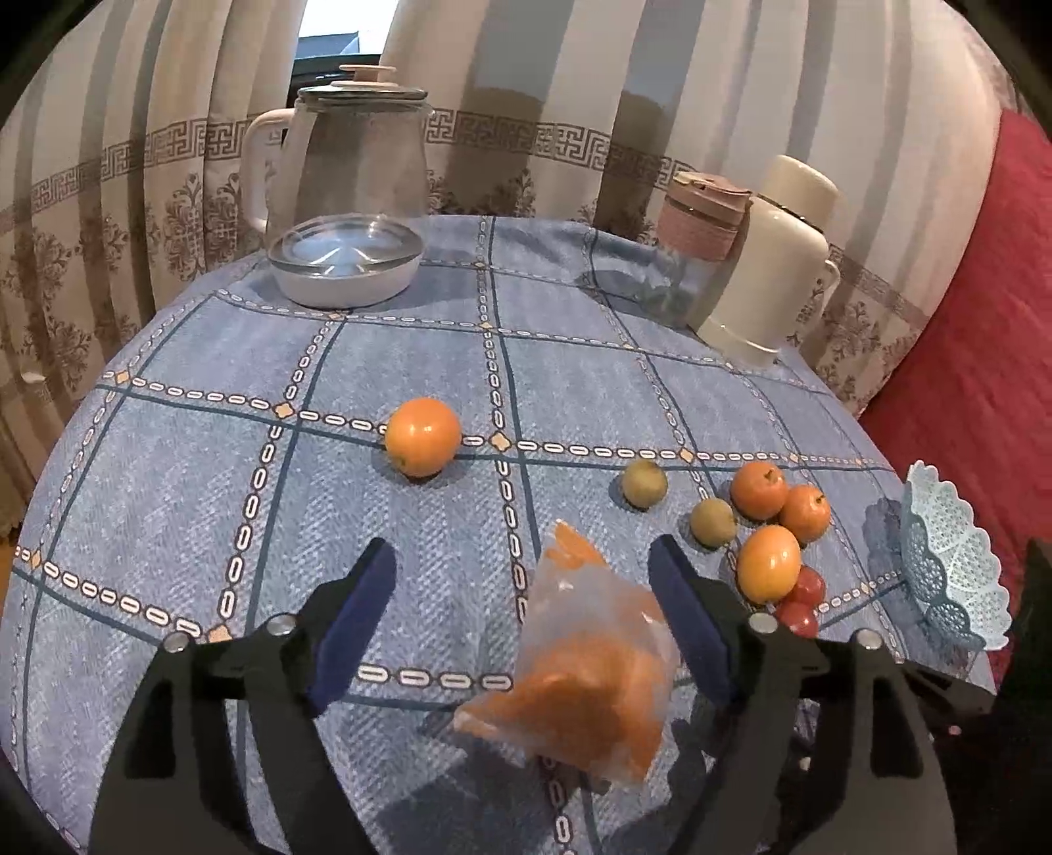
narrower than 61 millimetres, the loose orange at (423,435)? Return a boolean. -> true
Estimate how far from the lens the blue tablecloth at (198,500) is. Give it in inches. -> 5.7
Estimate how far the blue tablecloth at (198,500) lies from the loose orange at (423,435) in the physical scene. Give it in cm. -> 11.9
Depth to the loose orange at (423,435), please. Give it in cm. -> 18.8
